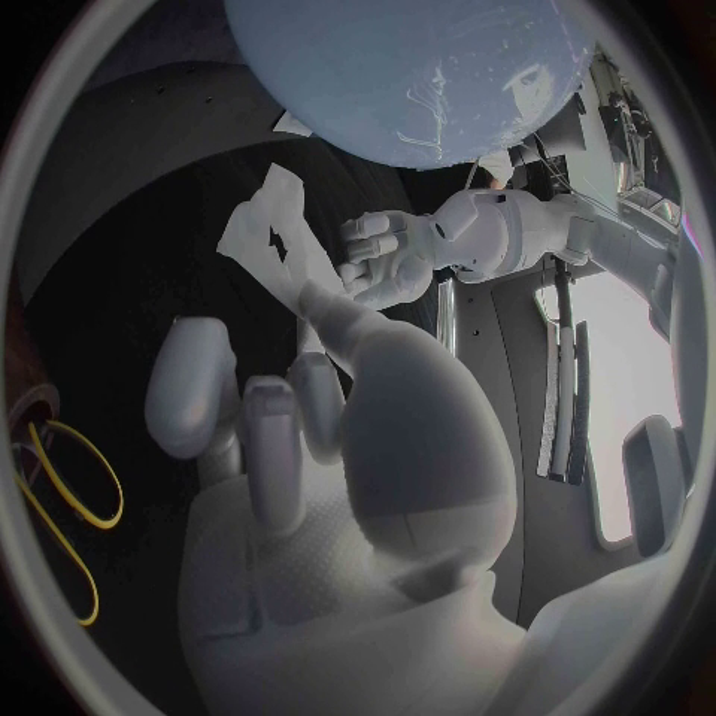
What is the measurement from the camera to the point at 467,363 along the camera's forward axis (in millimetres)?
1702
